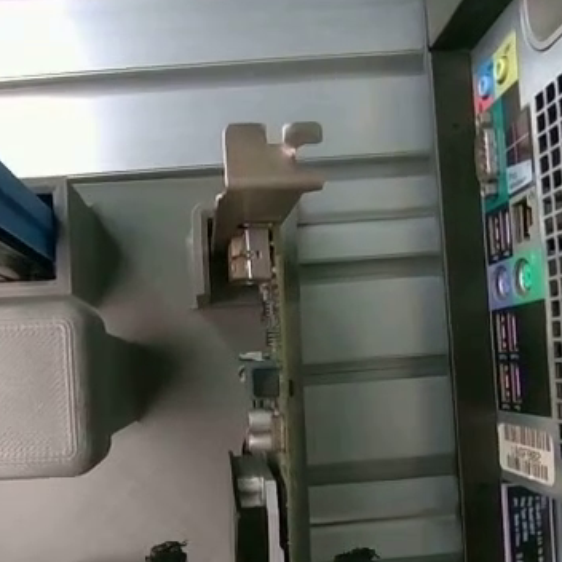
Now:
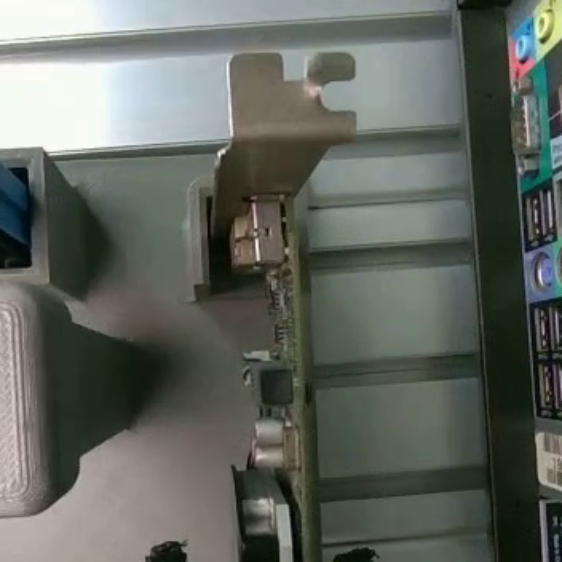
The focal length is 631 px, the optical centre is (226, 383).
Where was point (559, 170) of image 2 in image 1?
[514, 194]
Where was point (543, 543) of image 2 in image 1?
[505, 522]
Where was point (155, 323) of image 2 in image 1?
[161, 327]
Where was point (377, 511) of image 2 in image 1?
[359, 494]
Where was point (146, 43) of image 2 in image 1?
[153, 78]
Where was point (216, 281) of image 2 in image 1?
[215, 292]
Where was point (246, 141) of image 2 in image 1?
[237, 189]
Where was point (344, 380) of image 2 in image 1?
[329, 378]
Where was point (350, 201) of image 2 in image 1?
[335, 219]
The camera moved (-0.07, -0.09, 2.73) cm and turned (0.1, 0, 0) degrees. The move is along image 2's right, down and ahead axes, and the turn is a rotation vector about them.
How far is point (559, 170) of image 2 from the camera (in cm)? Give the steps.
Match in image 1: (514, 194)
Lens distortion: small
Without the rotation = (514, 194) rotated by (-0.1, 0, 0) degrees = (514, 195)
Disparity in x = 514 - 559 = -45 px
Pixels from centre = 514 - 226 = 288 px
Depth = (focal length * move right - pixels from centre * move ahead) / disparity = (631 * (-0.07) - 288 * 2.73) / (-45) = (-44.17 - 786.24) / (-45) = -830.41 / (-45) = 18.5 cm
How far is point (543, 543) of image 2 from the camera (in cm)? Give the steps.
Match in image 1: (505, 522)
Lens distortion: small
Without the rotation = (505, 522) rotated by (-0.1, 0, 0) degrees = (505, 523)
Disparity in x = 505 - 543 = -38 px
Pixels from centre = 505 - 226 = 279 px
Depth = (focal length * move right - pixels from centre * move ahead) / disparity = (631 * (-0.07) - 279 * 2.73) / (-38) = (-44.17 - 761.67) / (-38) = -805.84 / (-38) = 21.2 cm
